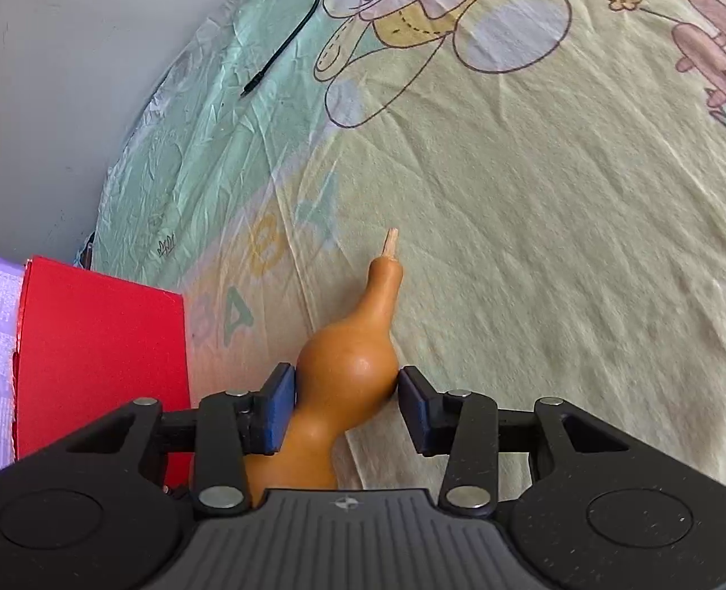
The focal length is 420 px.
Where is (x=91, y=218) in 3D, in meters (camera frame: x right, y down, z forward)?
(-0.529, -0.142, 0.691)

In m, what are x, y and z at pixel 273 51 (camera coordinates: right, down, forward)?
(-0.072, -0.197, 0.296)

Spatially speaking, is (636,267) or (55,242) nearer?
(636,267)

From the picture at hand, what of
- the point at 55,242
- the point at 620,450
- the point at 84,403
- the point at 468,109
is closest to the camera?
the point at 620,450

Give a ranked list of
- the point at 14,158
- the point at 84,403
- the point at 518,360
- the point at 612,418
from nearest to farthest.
the point at 612,418
the point at 518,360
the point at 84,403
the point at 14,158

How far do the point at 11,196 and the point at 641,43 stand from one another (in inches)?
35.19

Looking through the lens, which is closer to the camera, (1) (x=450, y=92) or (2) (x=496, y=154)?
(2) (x=496, y=154)

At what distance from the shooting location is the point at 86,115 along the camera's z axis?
1.602 ft

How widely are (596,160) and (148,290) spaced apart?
287 millimetres

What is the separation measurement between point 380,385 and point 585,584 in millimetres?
89

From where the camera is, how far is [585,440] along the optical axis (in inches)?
2.97

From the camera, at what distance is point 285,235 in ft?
0.762

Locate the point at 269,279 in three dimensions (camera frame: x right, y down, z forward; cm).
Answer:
(-5.3, -0.9, 23.4)

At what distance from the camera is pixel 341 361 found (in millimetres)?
122

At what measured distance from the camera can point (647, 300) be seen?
4.35 inches

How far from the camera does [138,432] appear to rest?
0.233 ft

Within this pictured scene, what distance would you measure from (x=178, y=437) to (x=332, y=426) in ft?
0.164

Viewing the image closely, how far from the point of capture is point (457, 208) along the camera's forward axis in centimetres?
16.3

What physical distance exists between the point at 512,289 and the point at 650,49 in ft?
0.369

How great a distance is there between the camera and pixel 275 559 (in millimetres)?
46

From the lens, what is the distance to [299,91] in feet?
0.835

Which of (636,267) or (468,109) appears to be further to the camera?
(468,109)

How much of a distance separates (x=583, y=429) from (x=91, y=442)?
0.329 ft
